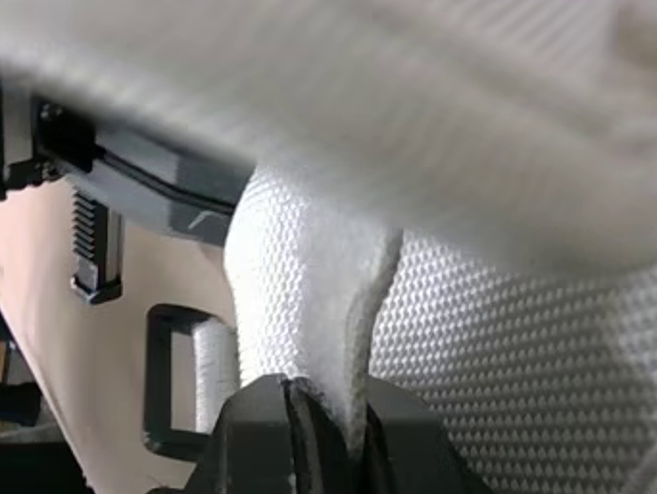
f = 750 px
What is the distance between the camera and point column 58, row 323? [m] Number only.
0.342

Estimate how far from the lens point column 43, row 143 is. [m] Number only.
0.172

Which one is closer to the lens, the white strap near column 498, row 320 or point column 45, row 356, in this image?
white strap near column 498, row 320

